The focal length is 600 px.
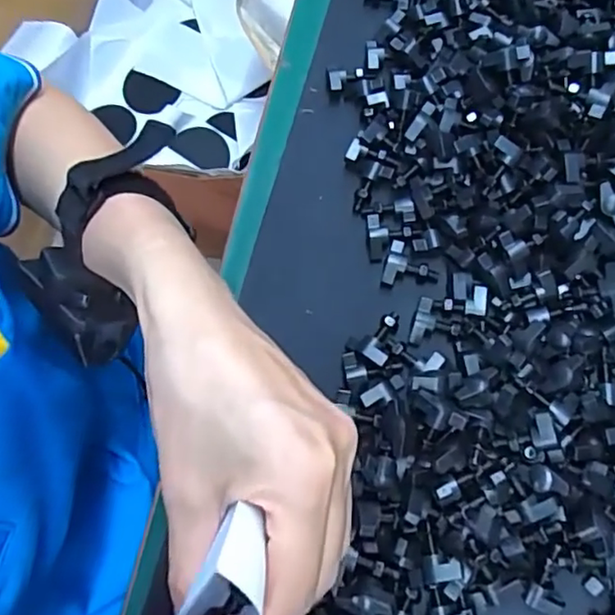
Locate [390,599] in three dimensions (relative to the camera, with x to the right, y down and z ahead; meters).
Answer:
(0.038, 0.127, 0.289)

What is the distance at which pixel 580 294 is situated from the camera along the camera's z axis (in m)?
0.31

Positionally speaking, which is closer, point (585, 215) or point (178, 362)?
point (178, 362)

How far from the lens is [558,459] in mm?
295

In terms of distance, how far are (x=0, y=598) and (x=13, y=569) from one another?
10 mm

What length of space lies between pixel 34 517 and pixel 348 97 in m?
0.28

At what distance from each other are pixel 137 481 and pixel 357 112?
0.904 feet

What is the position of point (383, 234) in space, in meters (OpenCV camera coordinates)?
(0.044, -0.043, 0.342)

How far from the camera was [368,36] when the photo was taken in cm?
37.3

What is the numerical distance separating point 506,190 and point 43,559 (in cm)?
28.6

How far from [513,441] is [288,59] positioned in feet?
0.89

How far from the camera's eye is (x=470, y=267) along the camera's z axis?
33.1cm

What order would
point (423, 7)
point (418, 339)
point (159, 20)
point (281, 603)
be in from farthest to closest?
point (159, 20) → point (423, 7) → point (418, 339) → point (281, 603)

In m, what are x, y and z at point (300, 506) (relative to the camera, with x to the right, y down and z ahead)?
(-0.001, 0.061, 0.201)

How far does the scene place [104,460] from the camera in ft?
1.32

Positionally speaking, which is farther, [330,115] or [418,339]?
[330,115]

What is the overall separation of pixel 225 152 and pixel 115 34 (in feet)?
0.84

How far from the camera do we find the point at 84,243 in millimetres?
286

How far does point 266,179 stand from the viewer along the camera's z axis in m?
0.38

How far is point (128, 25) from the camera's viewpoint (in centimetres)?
89.5

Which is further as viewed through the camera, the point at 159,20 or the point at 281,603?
the point at 159,20

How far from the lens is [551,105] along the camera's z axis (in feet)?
0.97

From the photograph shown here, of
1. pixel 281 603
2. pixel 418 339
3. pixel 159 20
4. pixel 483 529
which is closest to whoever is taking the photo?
pixel 281 603
